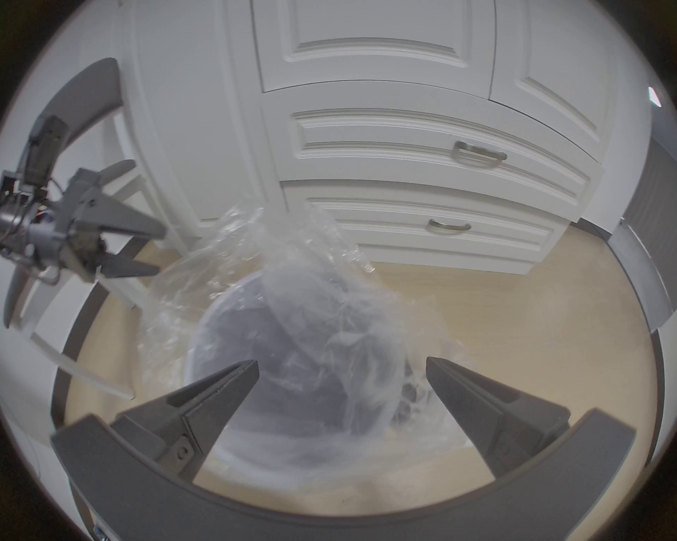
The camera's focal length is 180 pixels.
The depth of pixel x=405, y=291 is 47.8 centimetres.
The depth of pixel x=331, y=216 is 43.3 centimetres.
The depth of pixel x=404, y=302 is 45.2 centimetres.
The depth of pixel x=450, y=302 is 44.4 centimetres.
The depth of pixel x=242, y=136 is 29.7 centimetres.
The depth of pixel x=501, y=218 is 34.4 centimetres.
